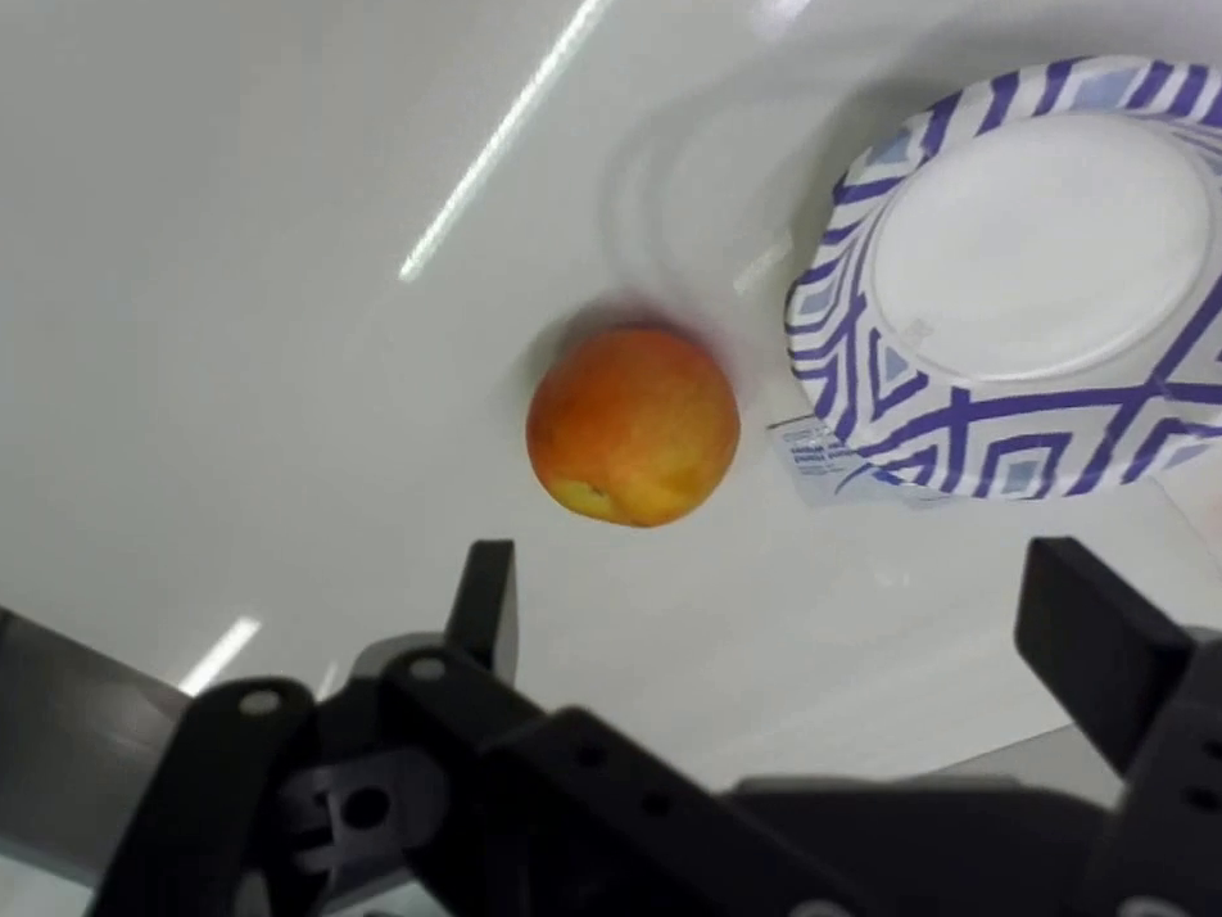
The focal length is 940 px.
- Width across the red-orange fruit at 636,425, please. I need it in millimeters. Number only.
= 79
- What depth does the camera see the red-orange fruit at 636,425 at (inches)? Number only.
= 13.2
